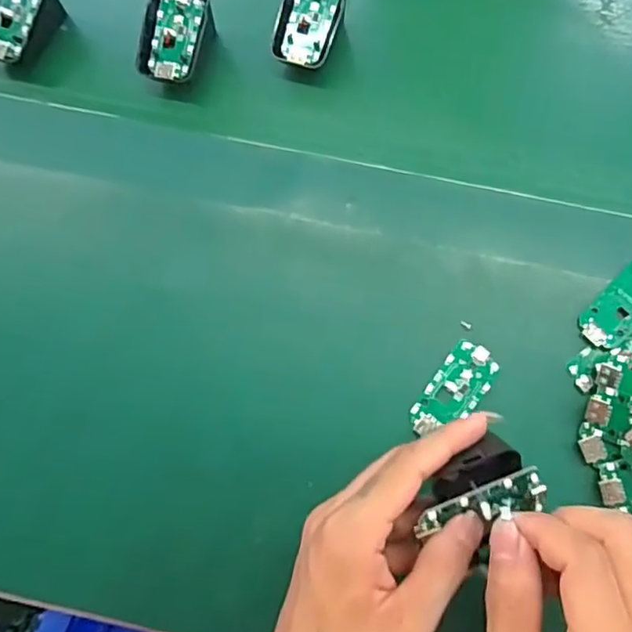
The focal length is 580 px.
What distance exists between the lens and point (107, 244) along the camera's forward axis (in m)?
0.416

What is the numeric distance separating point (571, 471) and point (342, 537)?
0.160 m

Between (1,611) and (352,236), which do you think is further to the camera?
(1,611)

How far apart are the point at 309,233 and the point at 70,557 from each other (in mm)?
236

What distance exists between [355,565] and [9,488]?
0.242 metres

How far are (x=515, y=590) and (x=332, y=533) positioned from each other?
0.257 ft

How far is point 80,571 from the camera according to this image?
38.9 cm

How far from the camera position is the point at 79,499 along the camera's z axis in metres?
0.401

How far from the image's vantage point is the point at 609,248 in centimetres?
35.8

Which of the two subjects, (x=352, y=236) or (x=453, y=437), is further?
(x=352, y=236)

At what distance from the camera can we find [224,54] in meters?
0.459

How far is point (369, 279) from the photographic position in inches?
15.02

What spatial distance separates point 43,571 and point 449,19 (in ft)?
2.131

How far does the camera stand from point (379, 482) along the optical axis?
26.1 centimetres

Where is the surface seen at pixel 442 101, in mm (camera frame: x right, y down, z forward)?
(159, -270, 688)

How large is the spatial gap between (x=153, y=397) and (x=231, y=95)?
0.237 m

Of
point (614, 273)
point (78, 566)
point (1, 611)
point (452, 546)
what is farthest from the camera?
point (1, 611)

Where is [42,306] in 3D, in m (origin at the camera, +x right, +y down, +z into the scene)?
(-0.166, -0.010, 0.407)

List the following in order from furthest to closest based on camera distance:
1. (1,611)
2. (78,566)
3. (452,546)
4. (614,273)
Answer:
(1,611), (78,566), (614,273), (452,546)

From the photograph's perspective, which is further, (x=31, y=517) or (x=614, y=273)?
(x=31, y=517)

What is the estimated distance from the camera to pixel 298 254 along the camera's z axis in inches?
15.55

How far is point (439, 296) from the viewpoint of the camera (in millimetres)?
369

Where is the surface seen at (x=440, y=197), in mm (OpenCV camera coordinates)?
(82, -78, 368)
